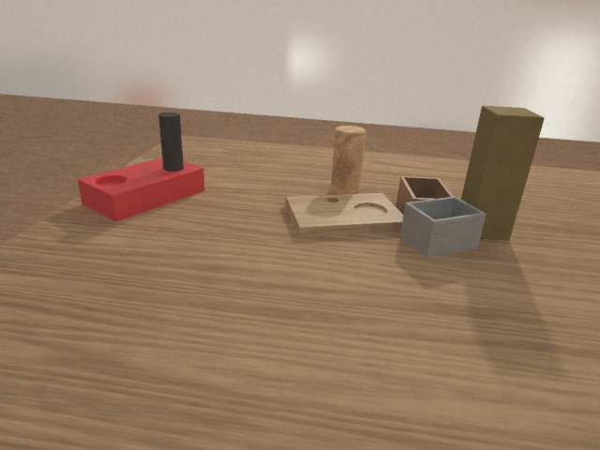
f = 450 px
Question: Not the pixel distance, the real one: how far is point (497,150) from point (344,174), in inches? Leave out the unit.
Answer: 8

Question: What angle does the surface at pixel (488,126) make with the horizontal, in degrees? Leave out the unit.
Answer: 90

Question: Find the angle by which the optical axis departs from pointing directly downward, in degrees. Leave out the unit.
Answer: 64

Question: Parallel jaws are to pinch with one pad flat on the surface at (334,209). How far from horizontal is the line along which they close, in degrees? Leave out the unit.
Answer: 90

